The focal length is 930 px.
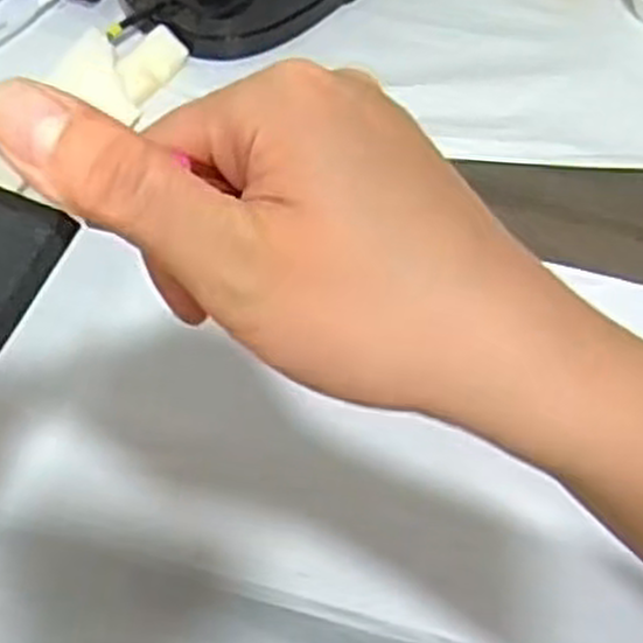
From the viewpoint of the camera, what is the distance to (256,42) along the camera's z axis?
2.447 ft

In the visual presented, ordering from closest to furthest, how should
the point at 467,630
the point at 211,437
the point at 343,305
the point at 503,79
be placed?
the point at 343,305
the point at 467,630
the point at 211,437
the point at 503,79

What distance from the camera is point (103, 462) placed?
516 millimetres

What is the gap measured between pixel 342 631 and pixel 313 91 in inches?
13.84

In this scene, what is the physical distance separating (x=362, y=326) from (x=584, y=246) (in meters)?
0.46

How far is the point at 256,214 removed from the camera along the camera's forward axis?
7.65 inches

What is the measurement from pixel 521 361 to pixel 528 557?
330 millimetres

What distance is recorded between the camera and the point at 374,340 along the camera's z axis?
195 mm

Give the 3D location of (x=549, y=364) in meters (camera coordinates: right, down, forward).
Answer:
(0.049, 0.009, 0.200)

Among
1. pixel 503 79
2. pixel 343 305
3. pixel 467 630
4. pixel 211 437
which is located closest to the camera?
pixel 343 305

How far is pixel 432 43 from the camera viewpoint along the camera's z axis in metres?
0.73

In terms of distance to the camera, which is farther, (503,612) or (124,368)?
(124,368)

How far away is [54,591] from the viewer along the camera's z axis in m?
0.53

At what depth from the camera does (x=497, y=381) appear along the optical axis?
0.654 ft

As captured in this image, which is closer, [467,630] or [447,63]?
[467,630]

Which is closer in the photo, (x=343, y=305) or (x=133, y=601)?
(x=343, y=305)

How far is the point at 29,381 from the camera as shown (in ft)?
1.80

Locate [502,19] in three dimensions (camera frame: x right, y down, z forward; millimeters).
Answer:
(150, -252, 758)

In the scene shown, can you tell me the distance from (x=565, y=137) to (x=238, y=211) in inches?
20.90

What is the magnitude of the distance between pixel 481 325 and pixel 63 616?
0.41 metres

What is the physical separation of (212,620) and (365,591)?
86mm

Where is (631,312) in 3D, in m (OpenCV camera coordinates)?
(0.243, -0.007, 0.714)

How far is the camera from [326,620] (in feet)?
1.61
